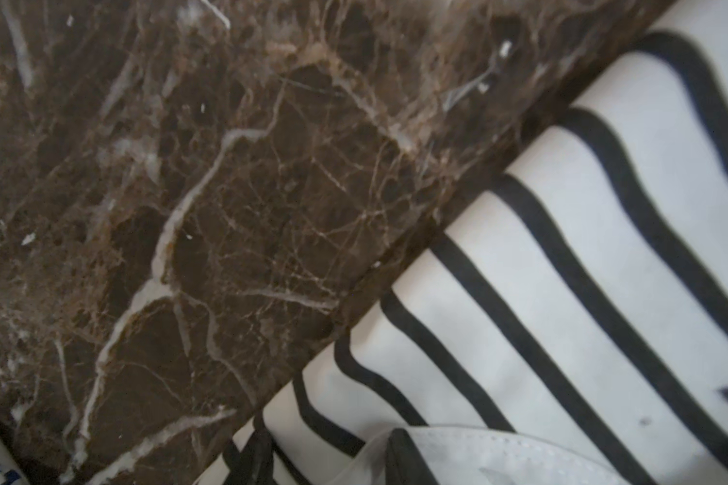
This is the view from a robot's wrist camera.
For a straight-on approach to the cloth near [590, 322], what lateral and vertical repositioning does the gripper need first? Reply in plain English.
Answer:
The gripper is lined up with the cloth near [590, 322] once it moves 5.9 cm right and 4.4 cm up.
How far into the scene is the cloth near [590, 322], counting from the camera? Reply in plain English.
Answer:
The range from the camera to the cloth near [590, 322] is 7.3 cm.
